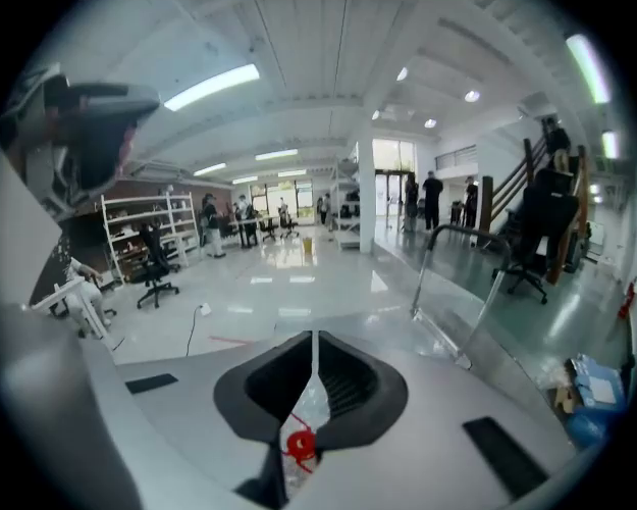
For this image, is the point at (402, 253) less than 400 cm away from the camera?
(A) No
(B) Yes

(B) Yes

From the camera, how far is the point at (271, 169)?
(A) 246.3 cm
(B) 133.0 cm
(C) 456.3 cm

(C) 456.3 cm

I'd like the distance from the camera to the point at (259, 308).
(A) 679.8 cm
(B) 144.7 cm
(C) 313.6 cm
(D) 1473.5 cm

(B) 144.7 cm

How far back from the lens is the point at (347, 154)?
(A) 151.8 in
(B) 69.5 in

(A) 151.8 in

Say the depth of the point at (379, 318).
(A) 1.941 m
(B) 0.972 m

(B) 0.972 m

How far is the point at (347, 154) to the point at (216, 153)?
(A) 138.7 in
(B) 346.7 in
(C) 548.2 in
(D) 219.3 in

(A) 138.7 in

